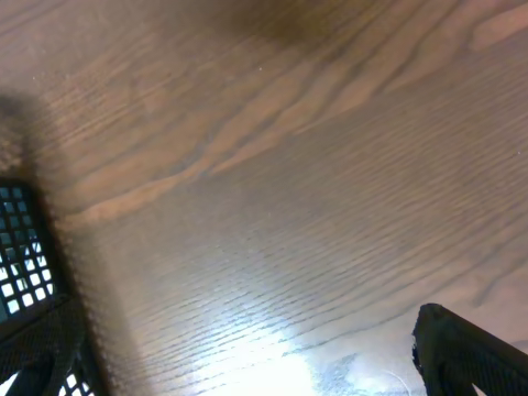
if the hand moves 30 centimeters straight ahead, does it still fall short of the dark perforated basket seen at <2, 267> no
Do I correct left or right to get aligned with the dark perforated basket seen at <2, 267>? Left, as far as I can tell.
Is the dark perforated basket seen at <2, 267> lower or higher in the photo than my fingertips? The dark perforated basket seen at <2, 267> is higher in the photo.
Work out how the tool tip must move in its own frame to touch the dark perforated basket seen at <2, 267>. You'd move 17.4 centimeters left, 8.0 centimeters down and 13.6 centimeters forward.
